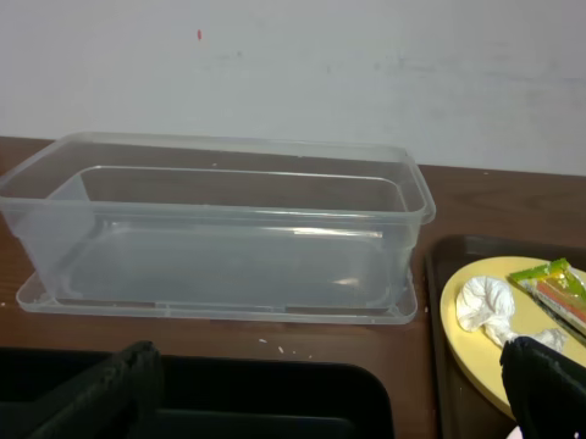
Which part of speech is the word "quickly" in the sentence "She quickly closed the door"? The word "quickly" is an adverb in that sentence.
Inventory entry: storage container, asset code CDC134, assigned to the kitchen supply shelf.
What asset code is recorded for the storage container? The recorded asset code is CDC134.
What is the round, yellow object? The round, yellow object is a plate.
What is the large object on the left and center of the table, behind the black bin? A clear plastic container
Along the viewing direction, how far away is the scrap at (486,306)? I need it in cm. around 30cm
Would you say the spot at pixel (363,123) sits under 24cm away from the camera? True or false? false
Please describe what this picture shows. The picture shows a clear plastic container on a dark brown wooden table, with a black bin in front of it and, to the right, a dark tray holding a yellow plate with a crumpled white item and a colorful packet.
